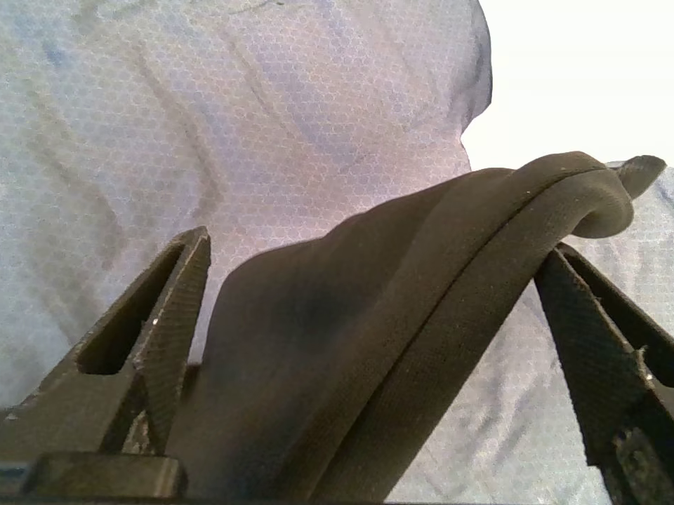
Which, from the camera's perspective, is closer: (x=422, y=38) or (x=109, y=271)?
(x=109, y=271)

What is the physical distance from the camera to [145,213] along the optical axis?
11.19 inches

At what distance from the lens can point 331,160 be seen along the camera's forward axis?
1.081ft

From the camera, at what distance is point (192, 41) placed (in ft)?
1.006

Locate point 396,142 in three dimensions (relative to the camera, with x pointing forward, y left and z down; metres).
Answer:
(0.349, -0.046, -0.085)

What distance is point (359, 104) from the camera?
1.137 feet

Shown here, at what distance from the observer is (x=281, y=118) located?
32.5 centimetres

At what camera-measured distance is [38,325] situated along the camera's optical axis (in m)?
0.249

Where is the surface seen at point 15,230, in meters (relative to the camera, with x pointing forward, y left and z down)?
(0.254, 0.184, -0.013)

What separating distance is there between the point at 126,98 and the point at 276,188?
11.2 cm

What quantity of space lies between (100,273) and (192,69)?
149mm

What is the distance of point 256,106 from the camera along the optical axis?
0.320m

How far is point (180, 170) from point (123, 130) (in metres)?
0.043

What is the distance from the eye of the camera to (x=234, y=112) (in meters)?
0.314

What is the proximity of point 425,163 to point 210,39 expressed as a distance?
179 mm

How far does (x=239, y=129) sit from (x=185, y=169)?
0.154 ft

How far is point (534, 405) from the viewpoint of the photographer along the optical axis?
0.331 meters

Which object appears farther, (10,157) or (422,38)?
(422,38)

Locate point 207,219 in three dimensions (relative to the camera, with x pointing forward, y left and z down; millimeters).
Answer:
(295, 85, -22)

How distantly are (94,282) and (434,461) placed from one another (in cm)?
24.2
